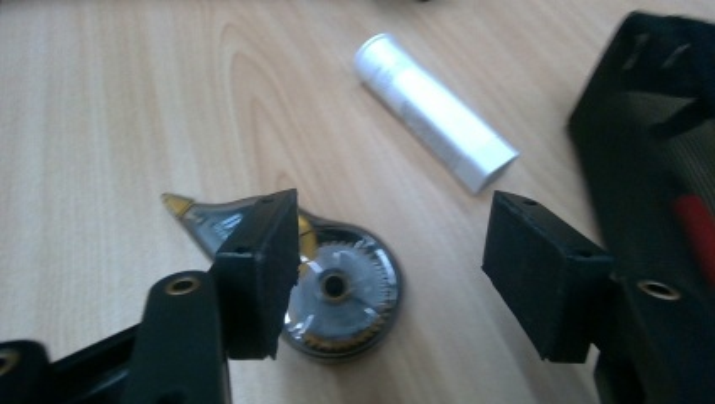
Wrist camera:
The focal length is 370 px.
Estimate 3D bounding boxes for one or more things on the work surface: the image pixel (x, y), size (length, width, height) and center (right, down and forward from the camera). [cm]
- white cylindrical tube: [464, 143]; [8.8, 2.2, 2.5]; [3.2, -4.1, 17.2] cm

